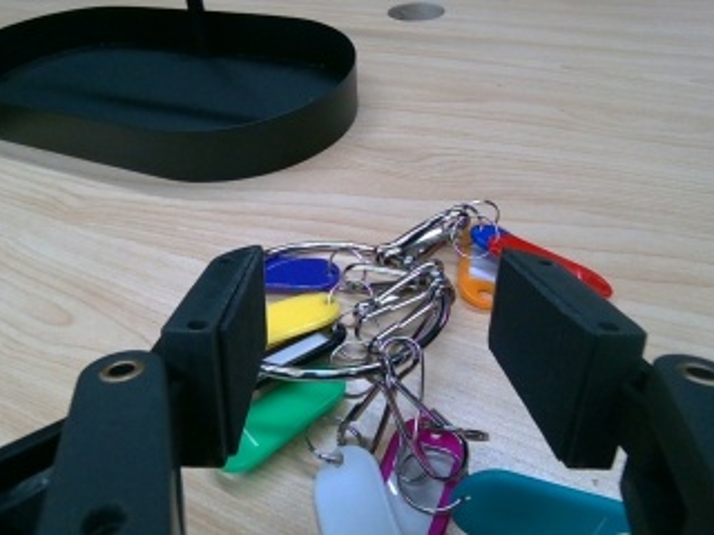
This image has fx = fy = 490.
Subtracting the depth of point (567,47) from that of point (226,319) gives -10.9 inches.
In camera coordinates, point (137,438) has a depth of 2.2 inches.
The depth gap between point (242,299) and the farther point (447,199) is 5.8 inches.
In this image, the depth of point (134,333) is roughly 7.2 inches.
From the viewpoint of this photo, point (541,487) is 4.5 inches away.
